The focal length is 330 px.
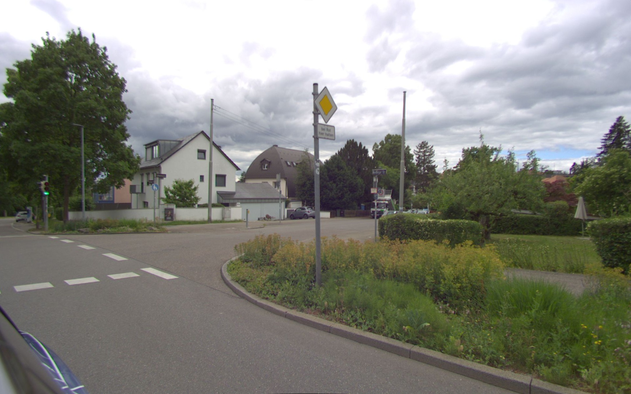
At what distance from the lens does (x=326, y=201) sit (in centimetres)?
4496

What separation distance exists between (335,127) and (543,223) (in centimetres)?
2048

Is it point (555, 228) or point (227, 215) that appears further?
point (227, 215)

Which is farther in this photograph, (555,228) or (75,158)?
(75,158)

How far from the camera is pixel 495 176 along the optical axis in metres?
12.4

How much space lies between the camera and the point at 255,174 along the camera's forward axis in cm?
5325

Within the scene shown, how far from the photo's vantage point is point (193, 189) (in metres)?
33.4

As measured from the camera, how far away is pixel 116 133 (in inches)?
931

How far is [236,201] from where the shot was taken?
3537 cm

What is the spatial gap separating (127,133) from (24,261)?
60.3 feet

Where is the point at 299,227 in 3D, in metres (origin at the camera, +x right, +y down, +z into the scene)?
(-0.80, 2.27, 24.33)

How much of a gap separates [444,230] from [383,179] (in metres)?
47.7

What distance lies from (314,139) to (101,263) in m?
6.98

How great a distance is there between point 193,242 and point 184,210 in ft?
42.9

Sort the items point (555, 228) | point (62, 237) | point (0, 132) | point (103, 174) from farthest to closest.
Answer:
point (0, 132), point (103, 174), point (555, 228), point (62, 237)

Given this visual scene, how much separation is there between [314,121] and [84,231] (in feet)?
57.8

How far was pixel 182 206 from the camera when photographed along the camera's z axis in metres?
27.1

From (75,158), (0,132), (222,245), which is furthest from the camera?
(0,132)

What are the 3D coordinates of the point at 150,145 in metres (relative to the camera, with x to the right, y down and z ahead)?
(-17.70, -5.45, 36.15)

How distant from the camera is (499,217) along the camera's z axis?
44.4 ft

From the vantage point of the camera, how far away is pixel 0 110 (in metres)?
31.7

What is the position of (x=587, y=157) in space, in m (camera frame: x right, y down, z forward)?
(29.56, -4.00, 34.96)

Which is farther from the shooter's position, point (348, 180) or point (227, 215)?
point (348, 180)
